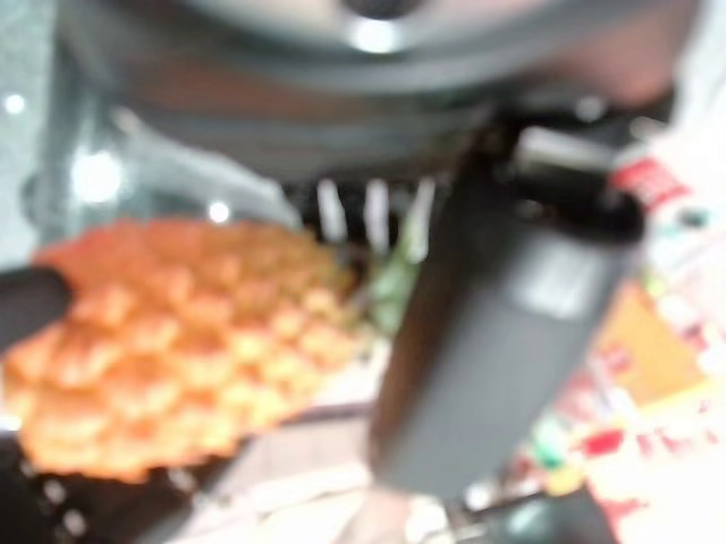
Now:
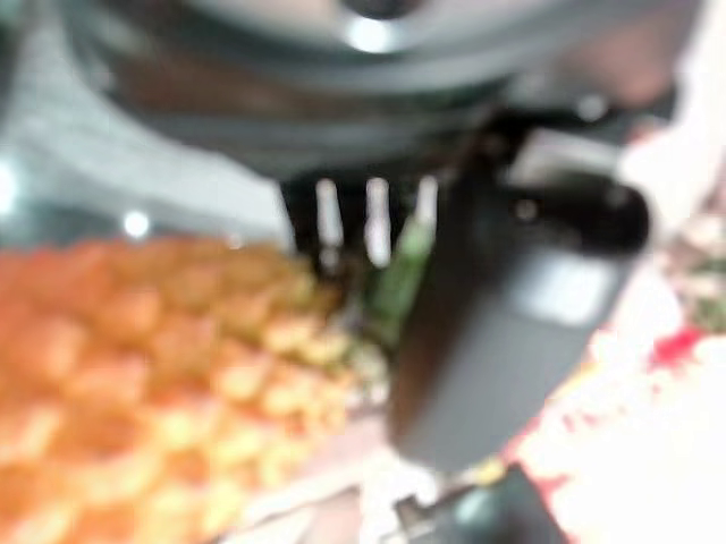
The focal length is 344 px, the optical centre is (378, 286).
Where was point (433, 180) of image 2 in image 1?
on the gripper
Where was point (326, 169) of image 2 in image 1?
on the gripper
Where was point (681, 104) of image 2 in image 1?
on the gripper
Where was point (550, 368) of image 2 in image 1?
on the gripper
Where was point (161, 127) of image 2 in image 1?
on the gripper
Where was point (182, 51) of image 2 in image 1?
on the gripper
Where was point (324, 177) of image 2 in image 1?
on the gripper
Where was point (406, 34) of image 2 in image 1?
on the gripper
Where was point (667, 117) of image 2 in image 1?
on the gripper
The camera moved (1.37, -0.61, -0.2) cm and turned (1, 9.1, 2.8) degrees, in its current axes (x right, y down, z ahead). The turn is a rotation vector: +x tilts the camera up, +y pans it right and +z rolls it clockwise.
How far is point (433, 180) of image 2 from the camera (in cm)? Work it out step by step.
Same point in image 1: it moves with the camera, so can't triangulate
Estimated depth: about 7.3 cm
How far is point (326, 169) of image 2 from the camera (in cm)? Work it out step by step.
Same point in image 1: it moves with the camera, so can't triangulate
Estimated depth: about 7.1 cm
